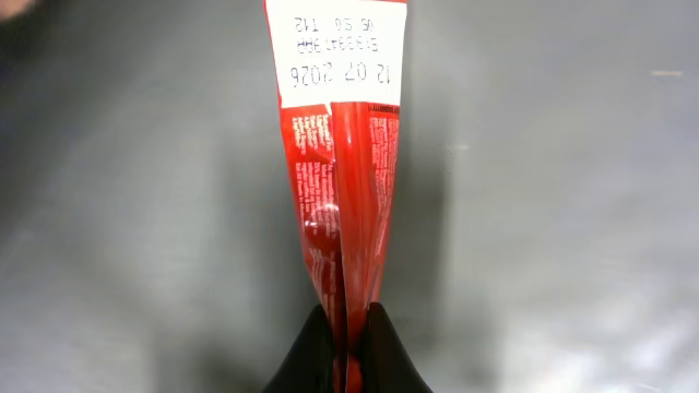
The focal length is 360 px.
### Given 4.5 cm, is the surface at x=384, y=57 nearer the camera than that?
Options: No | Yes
No

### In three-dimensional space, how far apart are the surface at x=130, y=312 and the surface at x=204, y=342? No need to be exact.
2 cm

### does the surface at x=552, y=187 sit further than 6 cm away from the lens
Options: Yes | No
Yes

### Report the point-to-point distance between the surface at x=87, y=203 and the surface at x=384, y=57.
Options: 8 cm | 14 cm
8 cm

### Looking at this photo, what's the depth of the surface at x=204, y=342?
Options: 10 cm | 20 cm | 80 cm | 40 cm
10 cm

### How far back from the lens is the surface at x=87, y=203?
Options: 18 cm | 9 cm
9 cm

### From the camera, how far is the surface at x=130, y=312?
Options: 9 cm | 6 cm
9 cm

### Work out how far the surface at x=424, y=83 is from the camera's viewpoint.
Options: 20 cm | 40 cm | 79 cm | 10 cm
10 cm

